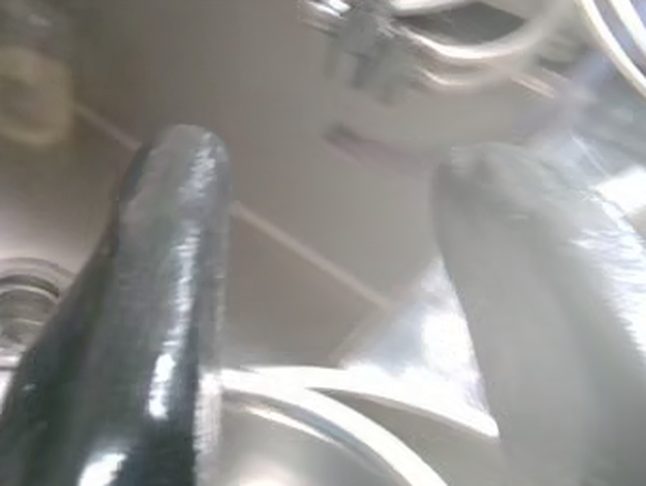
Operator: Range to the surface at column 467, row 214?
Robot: It's about 0.087 meters away.
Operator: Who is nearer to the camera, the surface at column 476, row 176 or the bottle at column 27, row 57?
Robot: Pretty sure it's the surface at column 476, row 176.
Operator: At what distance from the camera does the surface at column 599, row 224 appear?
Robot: About 0.074 meters.
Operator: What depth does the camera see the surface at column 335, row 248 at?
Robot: Around 0.616 meters.
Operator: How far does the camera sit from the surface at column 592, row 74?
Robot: I'd estimate 0.427 meters.
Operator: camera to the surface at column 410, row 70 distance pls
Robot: Its depth is about 0.368 meters.
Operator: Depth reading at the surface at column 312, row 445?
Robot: Roughly 0.196 meters.
